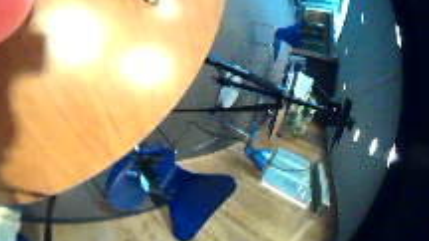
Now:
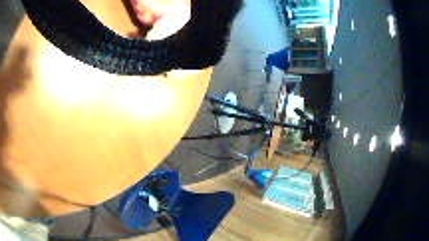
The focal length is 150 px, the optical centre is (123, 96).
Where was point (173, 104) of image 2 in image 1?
[162, 39]
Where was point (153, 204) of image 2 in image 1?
[145, 183]
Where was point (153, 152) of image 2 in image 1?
[123, 127]
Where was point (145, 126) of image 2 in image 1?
[103, 76]
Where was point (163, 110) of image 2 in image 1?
[141, 48]
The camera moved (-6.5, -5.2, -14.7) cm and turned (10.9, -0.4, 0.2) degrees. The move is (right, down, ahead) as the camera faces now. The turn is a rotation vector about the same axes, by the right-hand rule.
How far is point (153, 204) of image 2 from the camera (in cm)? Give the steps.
In image 1: (145, 183)
Lens distortion: too large to triangulate
Depth by eye ≈ 71.2 cm
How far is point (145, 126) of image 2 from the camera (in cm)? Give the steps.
In image 1: (103, 76)
Lens distortion: small
Corrected for the turn = (103, 76) rotated by (-10.9, 0.4, -0.2) degrees = (104, 105)
Parallax in x = 104 - 145 = -41 px
Pixels from centre = 104 - 123 = -19 px
Depth = (focal length * move right - pixels from centre * move ahead) / parallax = (150 * (-6.5) - (-19) * (-14.7)) / (-41) = (-975 - 279.3) / (-41) = -1254.3 / (-41) = 30.6 cm
